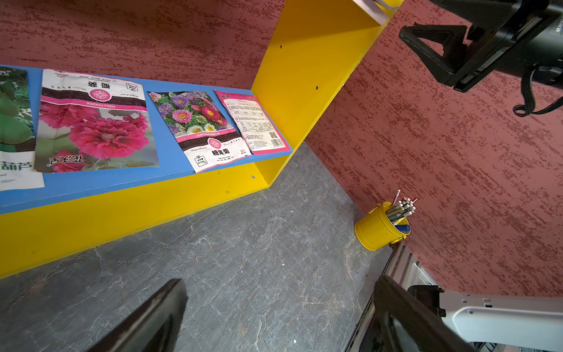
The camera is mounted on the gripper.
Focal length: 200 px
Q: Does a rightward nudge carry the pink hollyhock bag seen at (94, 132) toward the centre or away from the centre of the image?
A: toward the centre
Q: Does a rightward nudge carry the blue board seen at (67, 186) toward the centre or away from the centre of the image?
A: toward the centre
